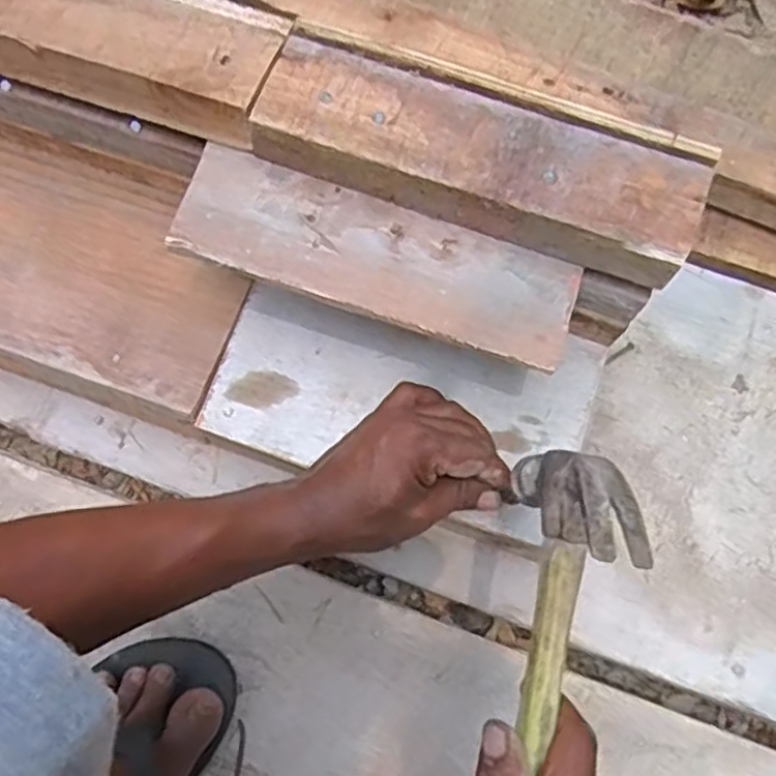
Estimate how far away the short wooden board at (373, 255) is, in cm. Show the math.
Edges: (184, 195), (569, 326)
Physical span ≈ 23.2 cm
Apparent span = √((569 - 184)² + (326 - 195)²) = 407 px
Focal length ≈ 750 px
Depth = focal length · physical span / apparent span = 750 · 23.2 / 407 = 42.8 cm
